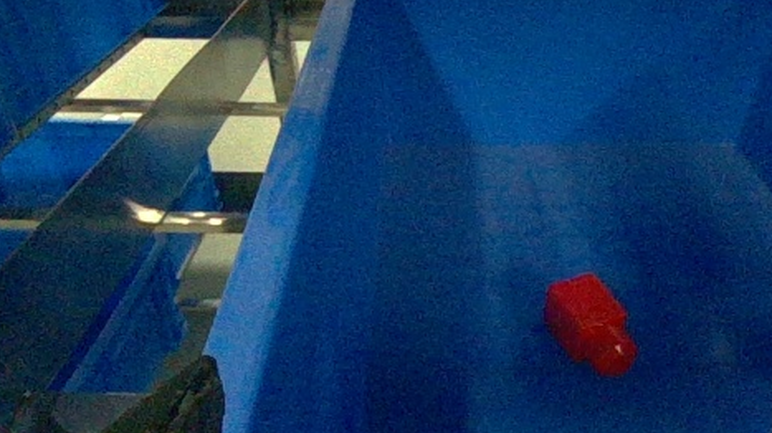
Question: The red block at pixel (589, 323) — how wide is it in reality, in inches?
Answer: Just about 1.6 inches.

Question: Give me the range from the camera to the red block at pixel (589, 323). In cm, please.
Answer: The red block at pixel (589, 323) sits about 36.8 centimeters away.

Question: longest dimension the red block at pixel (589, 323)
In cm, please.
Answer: It's 6.3 centimeters long.

